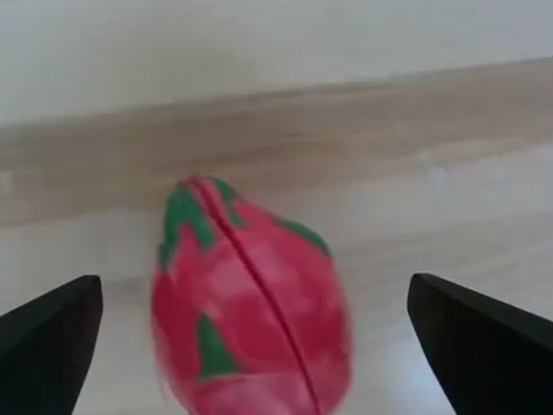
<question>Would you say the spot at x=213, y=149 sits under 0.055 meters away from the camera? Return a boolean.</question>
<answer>false</answer>
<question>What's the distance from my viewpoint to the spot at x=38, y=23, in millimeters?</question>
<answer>About 94 millimeters.</answer>
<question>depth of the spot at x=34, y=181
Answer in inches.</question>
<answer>Maybe 4.1 inches.</answer>
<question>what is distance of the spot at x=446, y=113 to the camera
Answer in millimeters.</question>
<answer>Looks like 128 millimeters.</answer>
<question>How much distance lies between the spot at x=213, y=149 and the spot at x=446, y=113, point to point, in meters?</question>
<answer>They're about 0.065 meters apart.</answer>
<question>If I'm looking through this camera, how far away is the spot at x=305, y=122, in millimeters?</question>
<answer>The spot at x=305, y=122 sits about 119 millimeters away.</answer>
